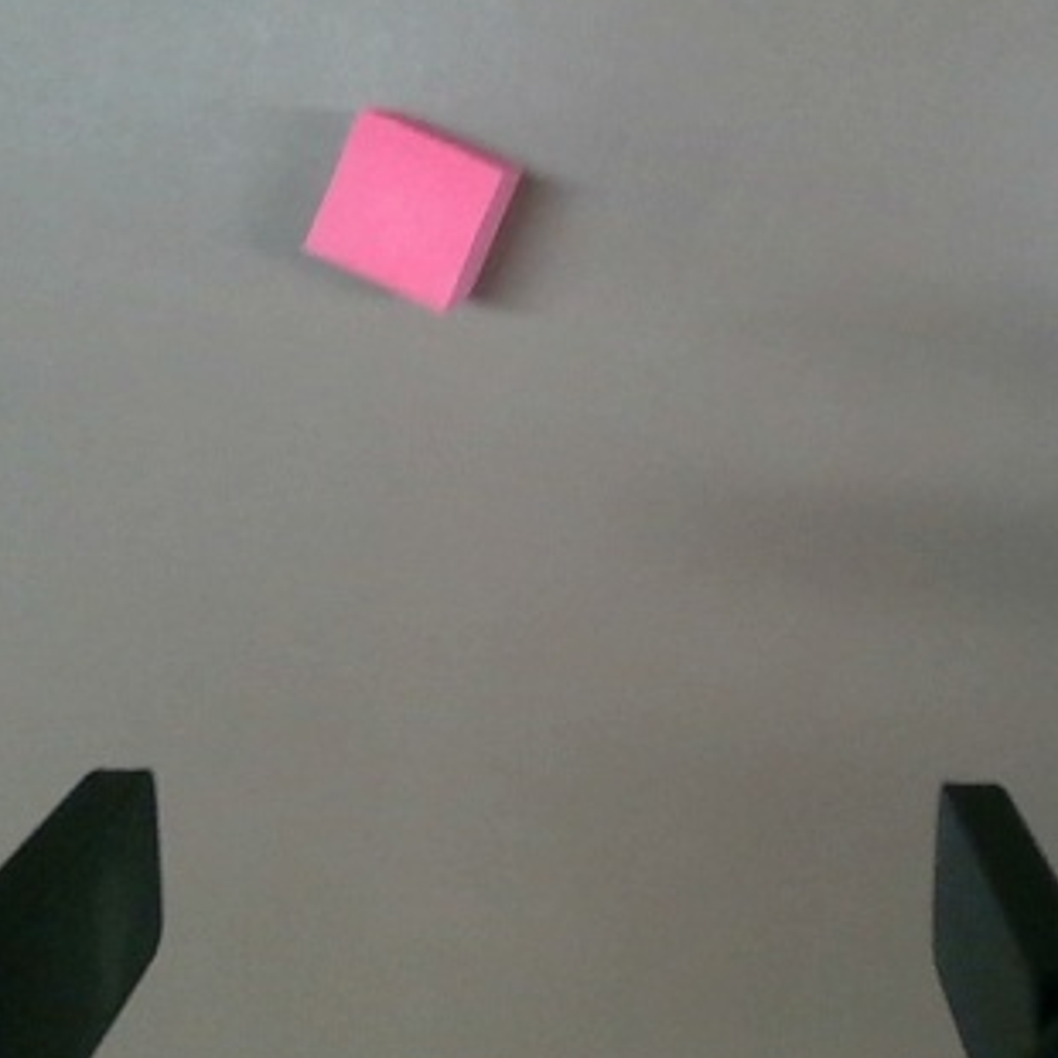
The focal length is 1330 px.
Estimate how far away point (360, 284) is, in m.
0.566
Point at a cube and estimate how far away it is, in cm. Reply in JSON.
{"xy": [411, 209], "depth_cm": 50.2}
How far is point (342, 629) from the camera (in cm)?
58.7
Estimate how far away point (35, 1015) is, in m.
0.121
